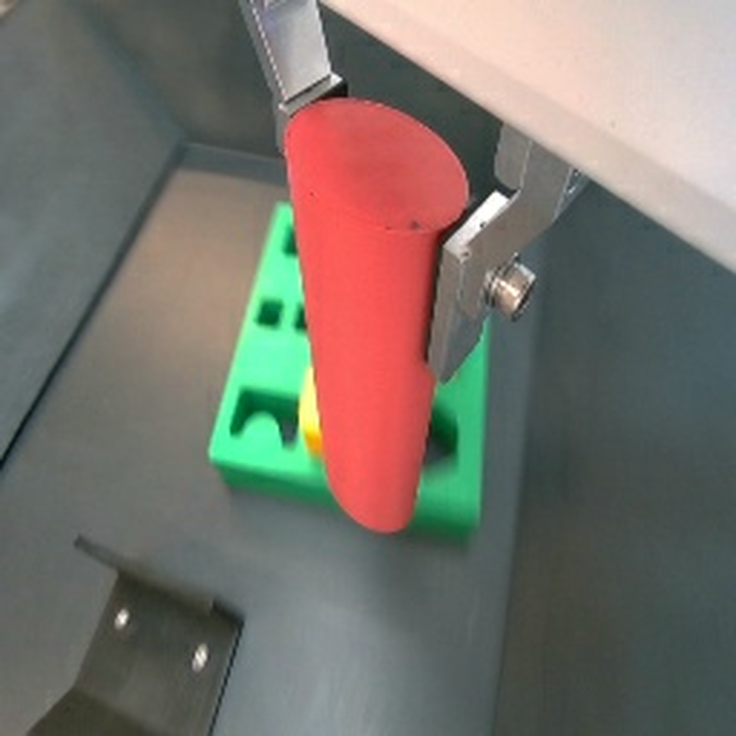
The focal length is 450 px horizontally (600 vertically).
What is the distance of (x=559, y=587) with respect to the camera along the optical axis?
13.11 inches

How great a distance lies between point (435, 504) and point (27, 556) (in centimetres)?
37.6

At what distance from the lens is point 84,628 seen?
383 mm

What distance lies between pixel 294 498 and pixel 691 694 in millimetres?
300

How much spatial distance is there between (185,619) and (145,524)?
8.4 cm

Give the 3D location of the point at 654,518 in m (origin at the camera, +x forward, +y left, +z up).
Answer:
(0.299, -0.198, -0.076)

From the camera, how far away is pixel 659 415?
1.061 feet

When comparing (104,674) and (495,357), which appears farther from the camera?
(495,357)

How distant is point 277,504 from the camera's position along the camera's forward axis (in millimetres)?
416

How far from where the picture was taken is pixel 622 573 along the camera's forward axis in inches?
11.84

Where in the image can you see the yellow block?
[309, 418]

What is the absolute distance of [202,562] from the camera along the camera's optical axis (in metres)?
0.399

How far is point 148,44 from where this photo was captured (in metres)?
0.564

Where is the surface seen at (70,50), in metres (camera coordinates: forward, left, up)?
(0.551, 0.358, 0.296)

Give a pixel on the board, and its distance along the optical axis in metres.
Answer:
[461, 438], 0.375 metres

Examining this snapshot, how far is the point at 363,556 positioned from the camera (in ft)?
1.288

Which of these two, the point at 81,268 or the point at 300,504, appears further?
the point at 81,268

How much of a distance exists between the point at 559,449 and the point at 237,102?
0.487 meters

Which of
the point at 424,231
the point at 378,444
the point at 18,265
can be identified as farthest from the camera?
the point at 18,265
